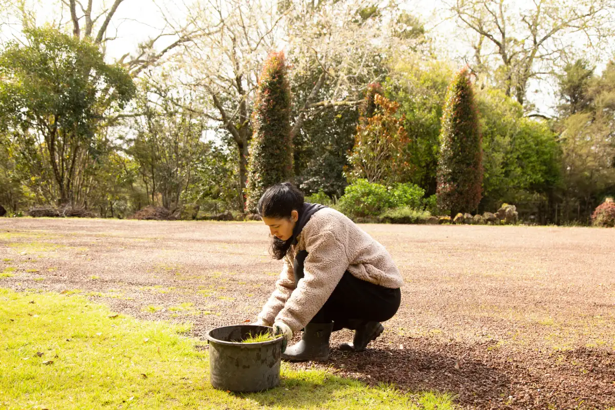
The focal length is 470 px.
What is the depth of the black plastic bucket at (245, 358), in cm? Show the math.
Edge pixels: (209, 358), (281, 358)
True size: about 30.8 cm
Size in pixels = 281 - 209 = 72 px
Distance = focal length * true size / size in pixels = 470 * 30.8 / 72 = 201.1 cm
